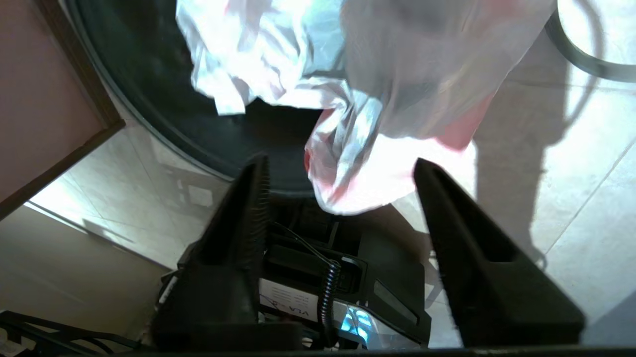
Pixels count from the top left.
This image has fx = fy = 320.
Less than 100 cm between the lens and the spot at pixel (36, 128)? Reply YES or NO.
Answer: YES
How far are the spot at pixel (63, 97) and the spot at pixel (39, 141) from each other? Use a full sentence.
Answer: Taking depth into account, the spot at pixel (63, 97) and the spot at pixel (39, 141) are 10.4 cm apart.
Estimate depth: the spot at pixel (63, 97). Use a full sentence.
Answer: The camera is separated from the spot at pixel (63, 97) by 66.2 cm.
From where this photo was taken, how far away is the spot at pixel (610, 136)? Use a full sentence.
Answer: From the look of it, the spot at pixel (610, 136) is 44.0 cm from the camera.
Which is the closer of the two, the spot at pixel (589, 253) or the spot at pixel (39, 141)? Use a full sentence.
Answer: Between the spot at pixel (589, 253) and the spot at pixel (39, 141), the one more in the foreground is the spot at pixel (589, 253).
